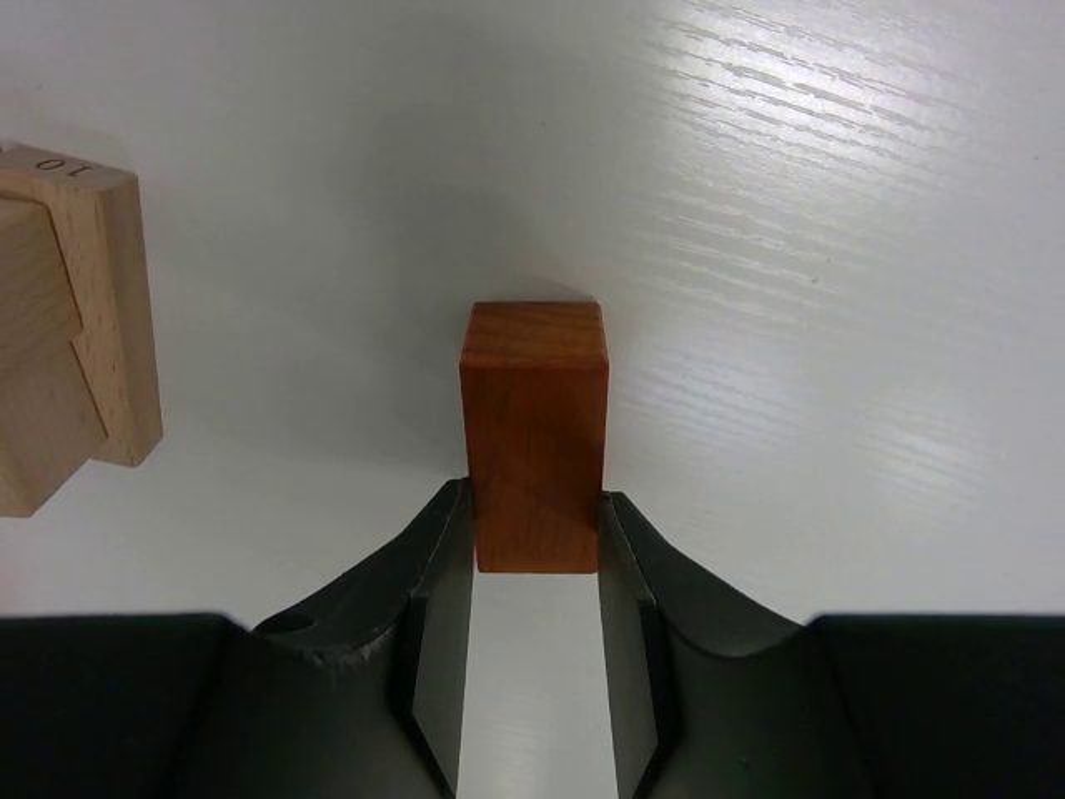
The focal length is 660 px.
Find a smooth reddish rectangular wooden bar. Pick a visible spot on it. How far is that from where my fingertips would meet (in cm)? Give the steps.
Where the fingertips would meet: pixel (532, 503), depth ≈ 14.9 cm
Smooth reddish rectangular wooden bar: pixel (534, 367), depth ≈ 12.9 cm
Forward = object depth - fingertip depth = 12.9 - 14.9 = -2.0 cm
Right of the fingertips ≈ 0.1 cm
Down from the fingertips ≈ -2.9 cm
Straight-line distance = √(forward² + right² + down²) = √((-2.0)² + 0.1² + (-2.9)²) = 3.5 cm
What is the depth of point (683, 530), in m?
0.191
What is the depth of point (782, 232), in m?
0.142
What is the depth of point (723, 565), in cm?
19.9
